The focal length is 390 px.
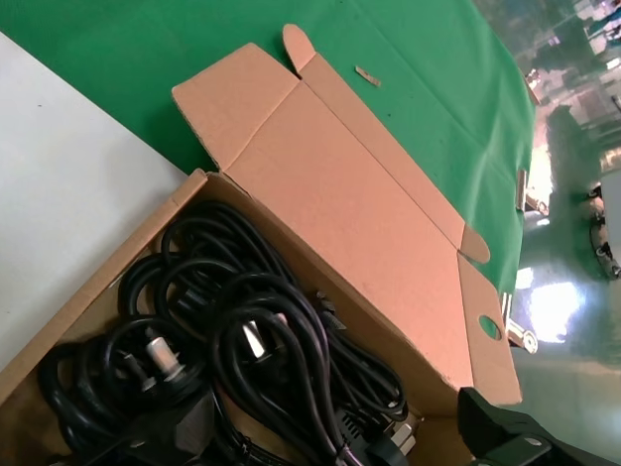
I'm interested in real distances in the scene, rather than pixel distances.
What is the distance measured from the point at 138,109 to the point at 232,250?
0.372 ft

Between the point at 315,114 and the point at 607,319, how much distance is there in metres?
3.35

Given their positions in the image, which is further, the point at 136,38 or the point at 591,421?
the point at 591,421

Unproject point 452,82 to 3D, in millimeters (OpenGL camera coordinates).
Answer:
(188, 198, -510)

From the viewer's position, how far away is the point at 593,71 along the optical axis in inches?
180.43

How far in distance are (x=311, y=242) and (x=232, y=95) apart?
10.5 cm

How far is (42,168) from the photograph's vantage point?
7.83 inches

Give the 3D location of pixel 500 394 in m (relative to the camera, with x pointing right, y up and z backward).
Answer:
(0.142, -0.121, -0.287)

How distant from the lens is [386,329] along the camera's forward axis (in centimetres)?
24.4

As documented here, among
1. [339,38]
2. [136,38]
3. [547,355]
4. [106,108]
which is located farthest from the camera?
[547,355]

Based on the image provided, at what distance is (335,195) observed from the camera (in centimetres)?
27.7

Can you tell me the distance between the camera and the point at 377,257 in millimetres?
275

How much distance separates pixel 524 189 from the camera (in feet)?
1.79

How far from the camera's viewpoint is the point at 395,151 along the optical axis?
1.272 feet

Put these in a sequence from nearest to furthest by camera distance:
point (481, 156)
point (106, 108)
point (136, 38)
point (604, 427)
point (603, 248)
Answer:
point (106, 108) → point (136, 38) → point (481, 156) → point (604, 427) → point (603, 248)

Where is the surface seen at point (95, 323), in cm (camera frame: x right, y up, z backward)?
(-10.7, -4.5, -19.2)

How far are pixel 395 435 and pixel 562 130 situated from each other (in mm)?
3970

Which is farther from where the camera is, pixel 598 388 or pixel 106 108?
pixel 598 388

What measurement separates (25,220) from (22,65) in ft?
0.28

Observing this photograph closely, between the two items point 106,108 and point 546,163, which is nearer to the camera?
point 106,108

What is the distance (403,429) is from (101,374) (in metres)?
0.18

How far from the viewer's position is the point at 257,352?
196mm

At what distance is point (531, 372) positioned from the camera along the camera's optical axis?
2038mm
